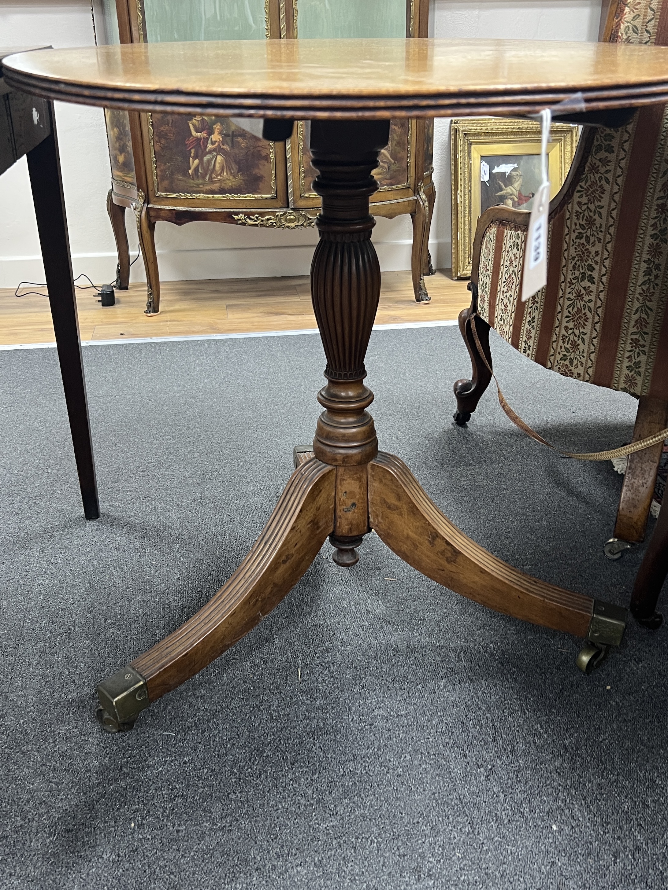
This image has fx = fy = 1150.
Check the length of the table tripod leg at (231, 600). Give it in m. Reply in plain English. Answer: I make the table tripod leg at (231, 600) about 0.5 m.
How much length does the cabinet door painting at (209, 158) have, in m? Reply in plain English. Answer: It's about 0.3 m long.
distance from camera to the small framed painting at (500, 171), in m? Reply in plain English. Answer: It's roughly 3.0 m from the lens.
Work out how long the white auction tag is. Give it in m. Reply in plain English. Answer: Looks like 0.2 m.
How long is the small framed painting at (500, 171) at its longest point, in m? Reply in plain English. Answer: 0.5 m.
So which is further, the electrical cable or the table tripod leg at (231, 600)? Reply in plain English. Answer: The electrical cable.
